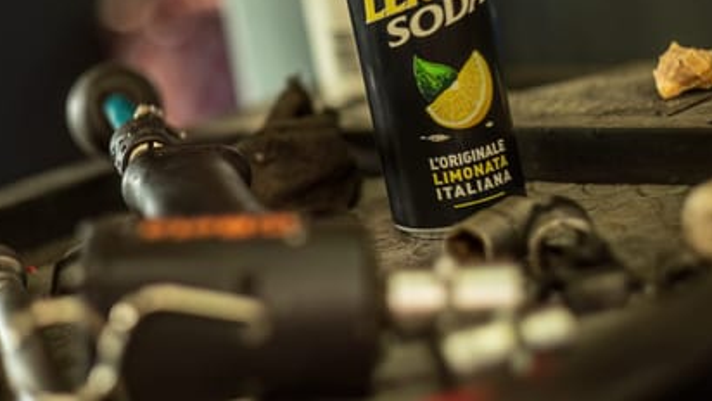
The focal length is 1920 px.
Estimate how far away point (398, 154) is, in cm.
80.3
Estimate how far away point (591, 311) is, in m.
0.69
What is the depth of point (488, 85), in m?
0.80
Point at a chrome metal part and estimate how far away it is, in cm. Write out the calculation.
Position in the image: (451, 292)
Edge pixels: (386, 303), (526, 282)
Size in pixels = √((526 - 386)² + (303 - 282)²) = 142 px
Physical size ≈ 4.8 cm
Depth = focal length · physical size / size in pixels = 1920 · 4.8 / 142 = 64.9 cm
